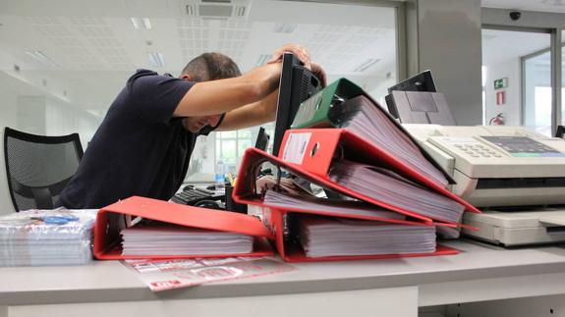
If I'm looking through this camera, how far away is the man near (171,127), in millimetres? 1820
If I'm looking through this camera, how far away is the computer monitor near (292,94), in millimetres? 1226
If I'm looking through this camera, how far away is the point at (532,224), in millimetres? 988
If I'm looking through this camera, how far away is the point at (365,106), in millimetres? 930
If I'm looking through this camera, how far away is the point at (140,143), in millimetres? 1756
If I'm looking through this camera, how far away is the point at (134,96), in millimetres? 1592
